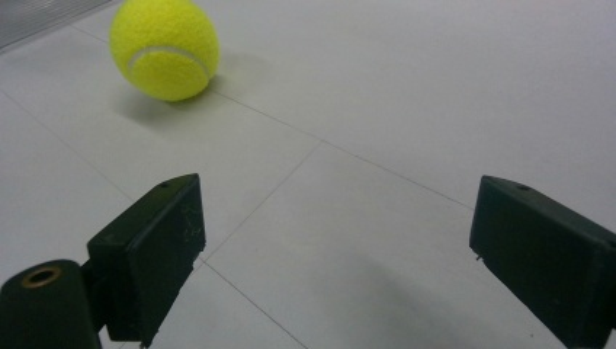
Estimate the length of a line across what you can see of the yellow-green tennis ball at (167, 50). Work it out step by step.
Real span ≈ 6.2 cm
Opposite edges: (111, 50), (218, 50)
Apparent span = 218 - 111 = 107 px
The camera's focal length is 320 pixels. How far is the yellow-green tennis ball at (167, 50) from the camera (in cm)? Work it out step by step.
Distance = focal length × real span / apparent span = 320 × 6.2 / 107 = 18.5 cm
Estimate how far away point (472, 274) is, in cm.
13.1
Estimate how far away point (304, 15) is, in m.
0.299
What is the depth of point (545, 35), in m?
0.242
